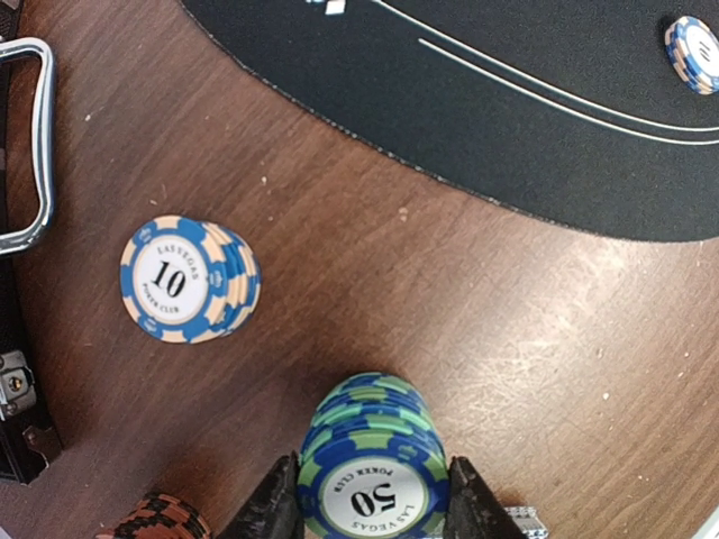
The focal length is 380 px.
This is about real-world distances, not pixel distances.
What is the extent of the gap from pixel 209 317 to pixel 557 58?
0.160 metres

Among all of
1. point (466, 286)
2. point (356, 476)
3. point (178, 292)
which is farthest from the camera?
point (466, 286)

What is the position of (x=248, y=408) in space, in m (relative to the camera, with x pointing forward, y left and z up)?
(0.132, 0.045, -0.048)

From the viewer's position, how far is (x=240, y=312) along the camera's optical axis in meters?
0.118

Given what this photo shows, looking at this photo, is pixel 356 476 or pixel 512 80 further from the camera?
pixel 512 80

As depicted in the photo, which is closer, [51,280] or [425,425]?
[425,425]

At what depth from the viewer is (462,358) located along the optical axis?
0.132m

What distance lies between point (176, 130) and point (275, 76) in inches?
1.67

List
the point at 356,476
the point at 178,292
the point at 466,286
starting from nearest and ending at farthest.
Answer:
the point at 356,476 → the point at 178,292 → the point at 466,286

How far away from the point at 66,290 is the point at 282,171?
0.355ft

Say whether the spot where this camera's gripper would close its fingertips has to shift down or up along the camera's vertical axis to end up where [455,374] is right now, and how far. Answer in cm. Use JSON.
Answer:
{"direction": "up", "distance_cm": 1.9}

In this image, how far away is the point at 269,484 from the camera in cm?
7.5

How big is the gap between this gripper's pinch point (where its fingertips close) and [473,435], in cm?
5.7

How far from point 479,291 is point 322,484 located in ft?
0.271

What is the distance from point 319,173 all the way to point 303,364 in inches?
2.63

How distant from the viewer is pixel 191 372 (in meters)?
0.130

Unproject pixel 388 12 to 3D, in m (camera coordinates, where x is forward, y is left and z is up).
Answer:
(0.119, -0.007, 0.101)

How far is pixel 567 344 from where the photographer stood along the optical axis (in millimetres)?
132

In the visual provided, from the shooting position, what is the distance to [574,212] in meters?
0.126

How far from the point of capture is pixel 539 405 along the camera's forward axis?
134mm

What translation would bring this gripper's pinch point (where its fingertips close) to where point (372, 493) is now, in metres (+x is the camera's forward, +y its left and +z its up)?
(-0.009, 0.001, 0.000)

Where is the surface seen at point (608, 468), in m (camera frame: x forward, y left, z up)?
(0.138, -0.111, -0.088)

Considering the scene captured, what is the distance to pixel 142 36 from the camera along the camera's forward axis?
11.9cm

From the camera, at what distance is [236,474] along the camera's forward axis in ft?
0.440

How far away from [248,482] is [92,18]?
22.4 centimetres

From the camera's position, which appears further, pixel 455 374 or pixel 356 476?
pixel 455 374

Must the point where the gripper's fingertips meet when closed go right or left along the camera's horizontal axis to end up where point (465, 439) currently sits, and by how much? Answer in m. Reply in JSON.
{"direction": "right", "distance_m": 0.036}
